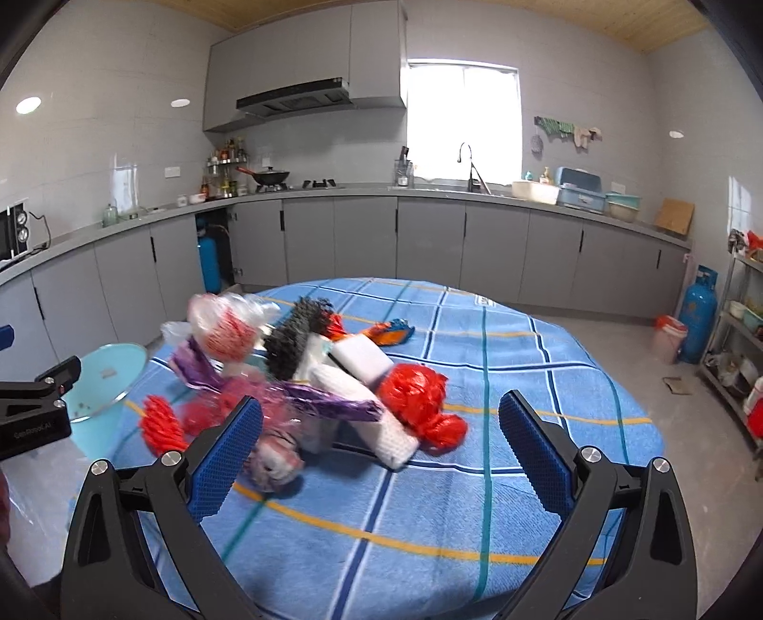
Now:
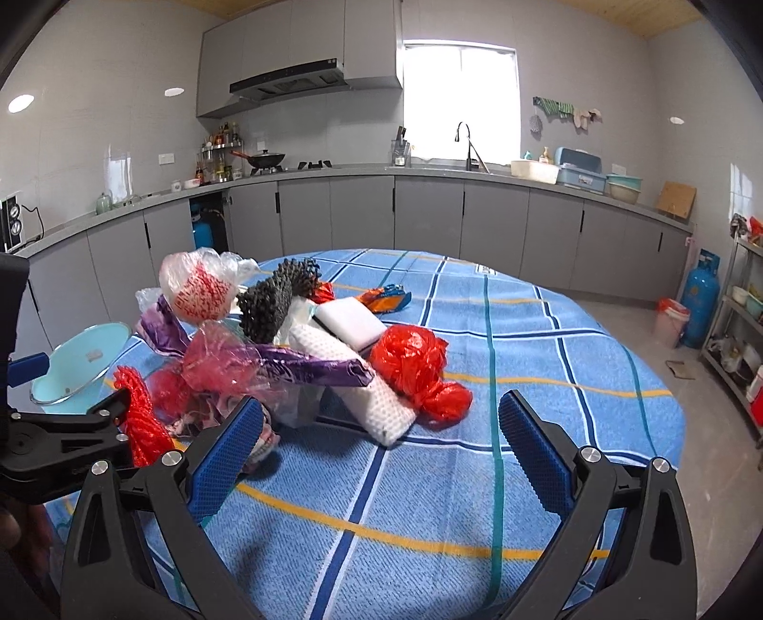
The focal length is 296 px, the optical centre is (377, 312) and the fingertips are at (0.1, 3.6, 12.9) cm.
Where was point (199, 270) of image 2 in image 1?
[228, 315]
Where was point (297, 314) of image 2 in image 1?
[312, 350]
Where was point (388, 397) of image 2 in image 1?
[395, 428]
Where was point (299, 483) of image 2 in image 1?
[322, 500]
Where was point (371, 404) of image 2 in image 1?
[381, 434]
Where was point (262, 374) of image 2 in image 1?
[289, 410]
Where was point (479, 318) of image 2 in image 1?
[477, 351]
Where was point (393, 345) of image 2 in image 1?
[400, 382]
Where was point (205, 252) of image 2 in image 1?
[232, 297]
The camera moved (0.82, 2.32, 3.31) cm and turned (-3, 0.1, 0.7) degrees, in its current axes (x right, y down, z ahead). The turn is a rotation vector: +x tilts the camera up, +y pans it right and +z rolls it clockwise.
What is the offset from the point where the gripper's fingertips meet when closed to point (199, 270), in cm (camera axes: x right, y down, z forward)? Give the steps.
Same point in image 1: (228, 315)
Lens distortion: too large to triangulate
Depth ≈ 18.4 cm
Right of the camera ≈ -12.9 cm
Down from the camera ≈ -3.1 cm
Offset = (right, down, depth) - fingertips = (-12.9, -3.1, 18.4) - (0.1, 3.6, 12.9) = (-13.0, -6.7, 5.5) cm
Is that point where the fingertips would close? no
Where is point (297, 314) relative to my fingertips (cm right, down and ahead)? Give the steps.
Same point in image 1: (312, 350)
Lens distortion: too large to triangulate
Depth ≈ 27.7 cm
Right of the camera ≈ -7.7 cm
Down from the camera ≈ 0.1 cm
Offset = (right, down, depth) - fingertips = (-7.7, 0.1, 27.7) - (0.1, 3.6, 12.9) = (-7.8, -3.5, 14.8) cm
Is that point where the fingertips would close? no
